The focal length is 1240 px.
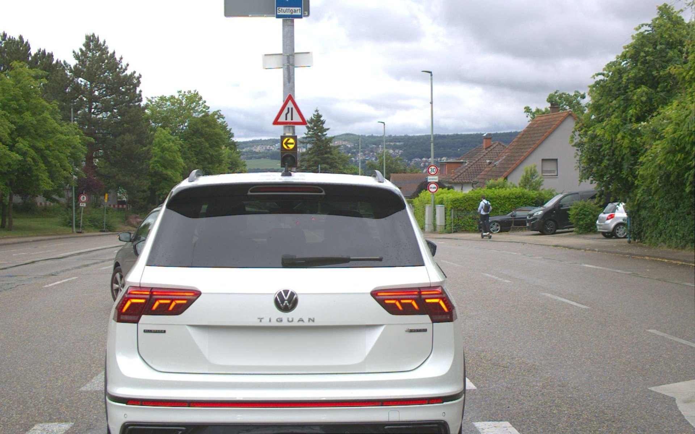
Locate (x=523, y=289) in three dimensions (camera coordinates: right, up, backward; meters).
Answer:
(3.09, -1.32, -21.43)

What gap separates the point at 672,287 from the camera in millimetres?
22338

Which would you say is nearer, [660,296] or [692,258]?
[660,296]

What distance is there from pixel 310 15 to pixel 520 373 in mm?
18968

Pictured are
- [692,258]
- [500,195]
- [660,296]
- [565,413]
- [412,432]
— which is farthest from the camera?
[500,195]

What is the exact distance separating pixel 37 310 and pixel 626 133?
2687 cm

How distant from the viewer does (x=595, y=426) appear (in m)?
8.34

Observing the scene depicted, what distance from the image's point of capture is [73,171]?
2981 inches

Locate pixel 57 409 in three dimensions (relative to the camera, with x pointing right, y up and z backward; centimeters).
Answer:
(-210, -143, -905)

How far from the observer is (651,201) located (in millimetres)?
40538

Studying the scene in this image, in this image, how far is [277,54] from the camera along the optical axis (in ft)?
94.5

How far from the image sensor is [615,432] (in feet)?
26.6

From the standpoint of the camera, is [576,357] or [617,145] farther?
[617,145]

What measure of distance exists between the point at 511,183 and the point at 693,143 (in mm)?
34867

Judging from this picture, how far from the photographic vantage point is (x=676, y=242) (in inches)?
1521

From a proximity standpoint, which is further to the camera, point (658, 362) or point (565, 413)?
point (658, 362)

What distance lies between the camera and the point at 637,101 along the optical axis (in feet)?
135

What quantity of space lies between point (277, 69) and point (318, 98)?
1.21 meters

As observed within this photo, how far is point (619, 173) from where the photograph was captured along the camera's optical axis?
41.1m

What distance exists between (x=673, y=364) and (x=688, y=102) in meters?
23.1

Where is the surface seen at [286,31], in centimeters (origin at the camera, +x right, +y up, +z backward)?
(-136, 416, -2862)

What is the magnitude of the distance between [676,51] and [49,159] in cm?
4428

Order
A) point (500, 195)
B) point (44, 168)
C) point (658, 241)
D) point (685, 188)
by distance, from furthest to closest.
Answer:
1. point (44, 168)
2. point (500, 195)
3. point (658, 241)
4. point (685, 188)
